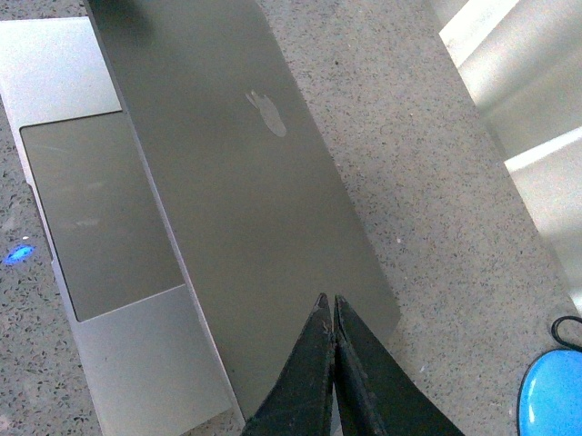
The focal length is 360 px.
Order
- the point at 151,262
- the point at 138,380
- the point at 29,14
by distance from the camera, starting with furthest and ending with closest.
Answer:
the point at 29,14
the point at 151,262
the point at 138,380

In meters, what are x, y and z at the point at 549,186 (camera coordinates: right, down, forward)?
(0.259, -0.036, 0.360)

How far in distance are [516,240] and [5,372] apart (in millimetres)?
427

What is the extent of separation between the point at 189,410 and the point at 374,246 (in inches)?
7.23

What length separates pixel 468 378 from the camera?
0.298 meters

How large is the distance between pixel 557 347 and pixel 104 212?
1.341ft

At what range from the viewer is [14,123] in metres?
0.232

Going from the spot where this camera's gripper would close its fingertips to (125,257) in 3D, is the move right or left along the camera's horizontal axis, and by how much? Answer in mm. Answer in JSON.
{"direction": "left", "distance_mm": 114}

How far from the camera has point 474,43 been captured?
0.388 meters

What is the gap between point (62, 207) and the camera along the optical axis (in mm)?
226

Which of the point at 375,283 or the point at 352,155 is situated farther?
the point at 352,155

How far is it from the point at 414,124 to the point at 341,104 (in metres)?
0.081

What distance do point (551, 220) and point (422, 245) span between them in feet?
0.530

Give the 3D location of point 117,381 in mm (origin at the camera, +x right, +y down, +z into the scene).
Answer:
(-101, 92, 209)

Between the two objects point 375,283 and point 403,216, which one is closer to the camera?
point 375,283

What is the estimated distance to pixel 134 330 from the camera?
0.721 ft

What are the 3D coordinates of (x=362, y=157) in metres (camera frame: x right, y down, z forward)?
(0.064, -0.059, 0.329)

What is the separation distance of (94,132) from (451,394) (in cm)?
33.4

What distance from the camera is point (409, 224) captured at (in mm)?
324

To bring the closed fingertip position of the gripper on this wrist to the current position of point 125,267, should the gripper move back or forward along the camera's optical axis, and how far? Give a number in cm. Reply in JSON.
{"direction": "forward", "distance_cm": 12.8}

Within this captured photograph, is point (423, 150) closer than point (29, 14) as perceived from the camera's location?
No

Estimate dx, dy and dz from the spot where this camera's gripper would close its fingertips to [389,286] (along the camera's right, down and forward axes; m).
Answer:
(0.069, 0.028, 0.185)

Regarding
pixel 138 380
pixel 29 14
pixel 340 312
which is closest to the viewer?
pixel 340 312

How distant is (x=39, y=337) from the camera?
0.209 meters

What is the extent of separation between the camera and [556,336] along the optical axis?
33.3cm

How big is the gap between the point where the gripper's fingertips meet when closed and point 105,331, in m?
0.170

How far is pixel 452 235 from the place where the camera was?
1.107 ft
